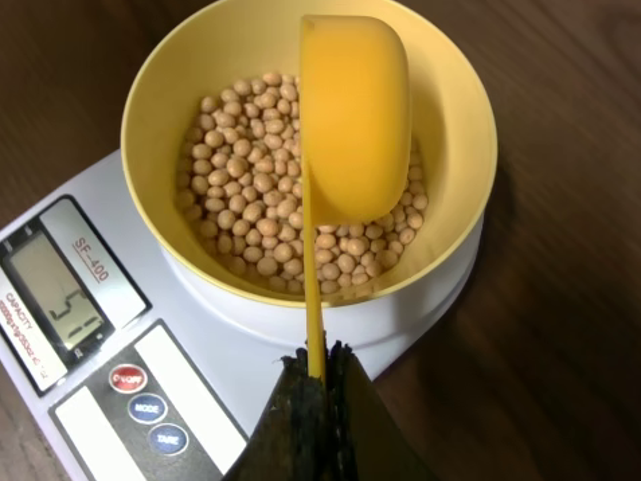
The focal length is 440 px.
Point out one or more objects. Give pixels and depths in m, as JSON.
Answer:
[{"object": "scale", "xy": [175, 401], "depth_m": 0.166}, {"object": "yellow scoop", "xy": [352, 120], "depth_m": 0.109}, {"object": "display", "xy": [54, 289], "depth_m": 0.180}, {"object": "beans", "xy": [237, 187], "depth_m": 0.163}, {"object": "bowl", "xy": [148, 147], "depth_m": 0.142}]

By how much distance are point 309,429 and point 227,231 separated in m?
0.10

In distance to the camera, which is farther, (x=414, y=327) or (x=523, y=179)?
(x=523, y=179)

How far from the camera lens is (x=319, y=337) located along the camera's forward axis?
3.39 inches

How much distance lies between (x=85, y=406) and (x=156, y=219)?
91mm

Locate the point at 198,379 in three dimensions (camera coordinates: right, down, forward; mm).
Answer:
(-48, 54, 168)

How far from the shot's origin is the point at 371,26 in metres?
0.12

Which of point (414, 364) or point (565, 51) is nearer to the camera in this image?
point (414, 364)

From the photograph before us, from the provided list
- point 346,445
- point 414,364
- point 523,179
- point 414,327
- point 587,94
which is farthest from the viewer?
point 587,94

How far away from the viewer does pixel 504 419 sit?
0.629ft

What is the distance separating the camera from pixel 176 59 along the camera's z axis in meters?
0.15

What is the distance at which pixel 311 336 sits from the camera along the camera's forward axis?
3.40 inches

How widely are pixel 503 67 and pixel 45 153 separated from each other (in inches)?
10.20

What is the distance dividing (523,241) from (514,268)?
1.6 centimetres

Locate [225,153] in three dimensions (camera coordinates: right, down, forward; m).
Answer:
(-0.037, -0.033, 0.167)

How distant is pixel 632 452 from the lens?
191 millimetres

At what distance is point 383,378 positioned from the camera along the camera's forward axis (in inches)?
7.62

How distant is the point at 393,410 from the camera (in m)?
0.19
